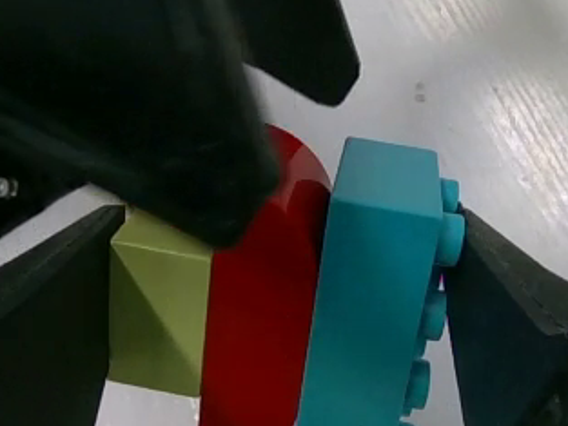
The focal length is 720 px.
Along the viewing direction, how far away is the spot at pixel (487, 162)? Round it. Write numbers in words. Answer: Twelve inches
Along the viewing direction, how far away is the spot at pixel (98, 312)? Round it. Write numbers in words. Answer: Five inches
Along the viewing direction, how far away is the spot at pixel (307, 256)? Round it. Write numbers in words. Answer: Five inches
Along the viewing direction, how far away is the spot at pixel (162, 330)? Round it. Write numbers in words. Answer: Five inches
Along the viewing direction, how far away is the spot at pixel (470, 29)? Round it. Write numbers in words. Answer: Twelve inches
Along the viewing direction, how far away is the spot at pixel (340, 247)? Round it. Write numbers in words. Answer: Five inches
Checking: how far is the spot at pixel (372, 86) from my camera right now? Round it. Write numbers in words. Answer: Twelve inches
